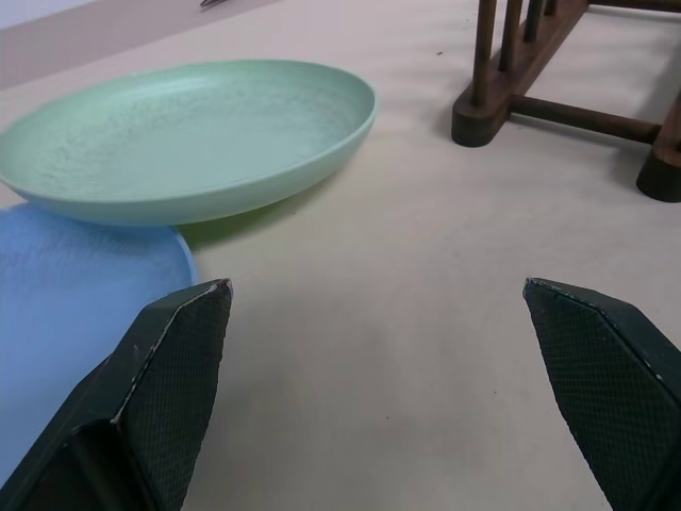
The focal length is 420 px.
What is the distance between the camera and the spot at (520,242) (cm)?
Around 18.4 centimetres.
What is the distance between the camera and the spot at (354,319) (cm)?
Around 16.6 centimetres.
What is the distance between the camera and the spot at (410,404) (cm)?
Around 14.1 centimetres.
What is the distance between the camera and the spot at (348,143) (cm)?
Around 20.0 centimetres.
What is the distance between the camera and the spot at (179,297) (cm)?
Around 8.3 centimetres.
